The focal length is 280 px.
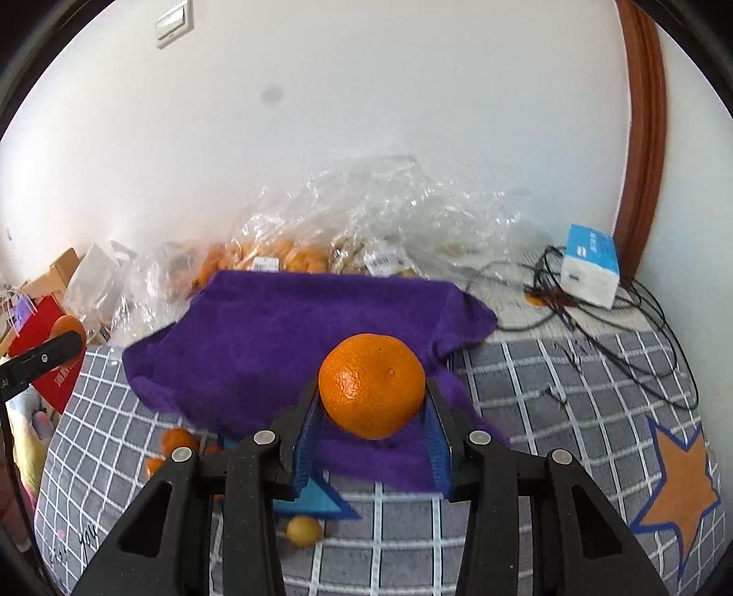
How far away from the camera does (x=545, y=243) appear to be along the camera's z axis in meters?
0.426

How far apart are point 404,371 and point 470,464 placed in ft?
0.142

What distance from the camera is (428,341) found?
0.273m

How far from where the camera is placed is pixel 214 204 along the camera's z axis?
0.442 m

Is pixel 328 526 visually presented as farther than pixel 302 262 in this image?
No

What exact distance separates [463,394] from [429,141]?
34.9 centimetres

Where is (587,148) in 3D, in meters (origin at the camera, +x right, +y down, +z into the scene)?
(0.357, -0.271, 0.305)

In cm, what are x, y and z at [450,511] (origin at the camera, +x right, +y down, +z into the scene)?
(5.7, 14.4, 16.2)

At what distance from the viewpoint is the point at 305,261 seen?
15.13 inches

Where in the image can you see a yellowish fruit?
[303, 530]

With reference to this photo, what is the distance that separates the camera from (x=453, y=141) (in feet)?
1.150

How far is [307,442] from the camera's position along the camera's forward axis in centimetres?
7.8

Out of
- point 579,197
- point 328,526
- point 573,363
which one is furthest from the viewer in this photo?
point 579,197

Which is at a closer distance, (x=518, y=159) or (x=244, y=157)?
(x=518, y=159)

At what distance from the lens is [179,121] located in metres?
0.332

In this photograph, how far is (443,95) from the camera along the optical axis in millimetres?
306

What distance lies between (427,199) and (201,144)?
40.4cm

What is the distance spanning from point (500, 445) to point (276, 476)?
0.205 feet

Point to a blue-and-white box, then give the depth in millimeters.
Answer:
(591, 264), 278 millimeters
